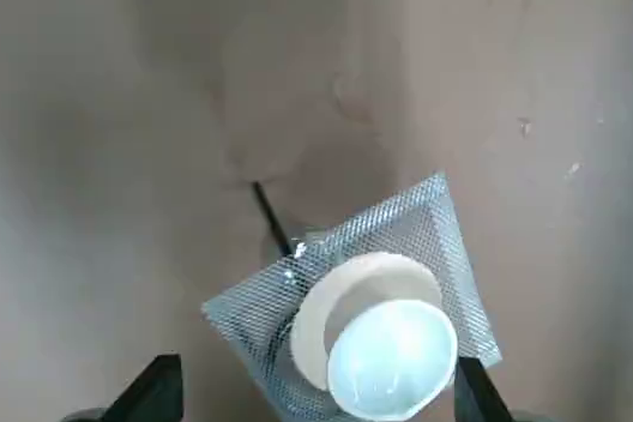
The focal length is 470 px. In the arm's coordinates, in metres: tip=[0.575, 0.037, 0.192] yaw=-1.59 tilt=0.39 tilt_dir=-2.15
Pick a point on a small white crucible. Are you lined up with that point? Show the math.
Small white crucible: at (390, 355)
Spot straight below the gripper: (282, 279)
Gap right in the picture ≈ 0.044 m
Gap up in the picture ≈ -0.035 m
Picture right, in the arm's axes = (cos(yaw), sin(yaw)) = (cos(-1.59), sin(-1.59)) = (-0.019, -1.000)
Picture up, in the arm's axes = (-sin(yaw), cos(yaw)) = (1.000, -0.019)
Move = gap right × picture right + gap up × picture up = 0.044 × (-0.019, -1.000) + (-0.035) × (1.000, -0.019) = (-0.036, -0.043) m
New position = tip + move = (0.575, 0.037) + (-0.036, -0.043) = (0.539, -0.006) m
Distance to move = √((-0.036)² + (-0.043)²) = 0.056 m
Lined up (within 0.02 m)? 0.056 ≥ 0.02, so no
